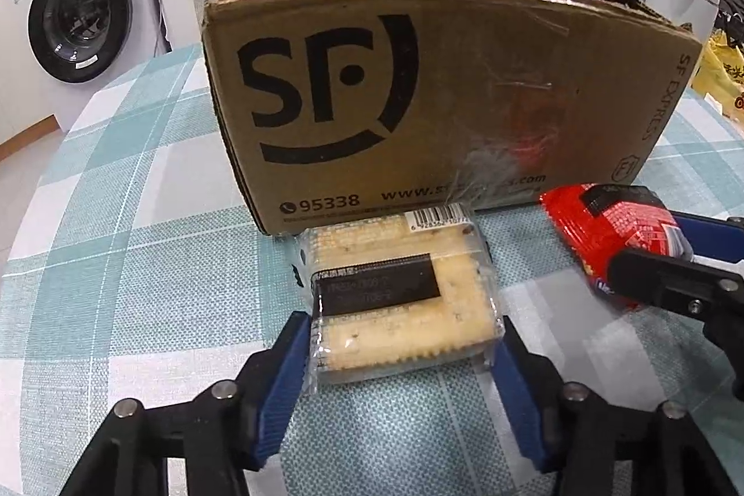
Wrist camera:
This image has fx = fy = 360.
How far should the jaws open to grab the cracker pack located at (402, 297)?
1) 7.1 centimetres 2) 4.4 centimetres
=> 1) 7.1 centimetres
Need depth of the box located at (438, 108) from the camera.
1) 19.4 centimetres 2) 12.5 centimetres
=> 2) 12.5 centimetres
